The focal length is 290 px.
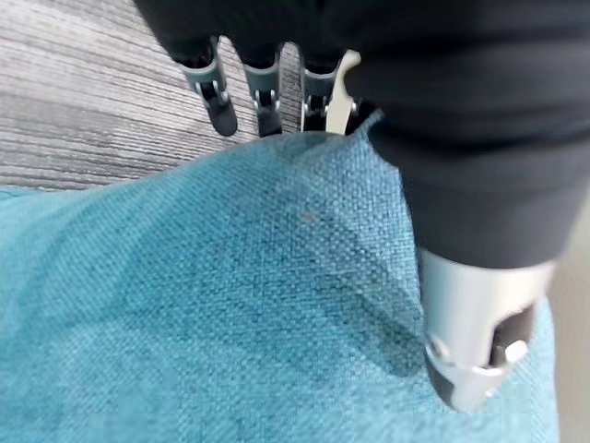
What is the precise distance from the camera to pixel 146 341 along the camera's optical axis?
0.326ft

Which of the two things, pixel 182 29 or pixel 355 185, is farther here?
pixel 355 185

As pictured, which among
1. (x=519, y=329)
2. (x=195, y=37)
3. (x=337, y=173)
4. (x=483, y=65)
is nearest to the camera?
(x=483, y=65)

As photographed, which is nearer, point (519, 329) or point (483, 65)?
point (483, 65)

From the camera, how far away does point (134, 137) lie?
0.943ft

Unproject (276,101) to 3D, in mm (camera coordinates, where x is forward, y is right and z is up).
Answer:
(169, -15, 79)

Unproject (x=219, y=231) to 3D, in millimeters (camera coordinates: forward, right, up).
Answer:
(109, -31, 3)

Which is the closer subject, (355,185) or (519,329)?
(519,329)

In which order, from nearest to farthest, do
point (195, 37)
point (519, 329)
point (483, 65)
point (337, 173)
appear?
point (483, 65) < point (519, 329) < point (195, 37) < point (337, 173)

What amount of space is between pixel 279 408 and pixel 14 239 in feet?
0.476

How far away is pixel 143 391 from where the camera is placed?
0.311 ft

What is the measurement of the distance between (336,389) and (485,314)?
0.158ft

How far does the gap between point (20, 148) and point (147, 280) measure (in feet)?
0.796

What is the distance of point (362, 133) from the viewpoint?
0.113m

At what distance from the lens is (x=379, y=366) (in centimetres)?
8.8

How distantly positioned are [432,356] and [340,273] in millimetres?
35

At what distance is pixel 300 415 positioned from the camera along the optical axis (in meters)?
0.085

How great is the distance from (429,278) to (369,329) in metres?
0.033

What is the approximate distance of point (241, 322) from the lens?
9.6 cm

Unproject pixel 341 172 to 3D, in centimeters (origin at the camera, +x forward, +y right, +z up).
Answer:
(10.6, 1.5, 2.4)

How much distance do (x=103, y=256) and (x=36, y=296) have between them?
3.1 centimetres

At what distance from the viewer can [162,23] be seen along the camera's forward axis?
0.078m

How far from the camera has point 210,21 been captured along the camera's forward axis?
2.82 inches
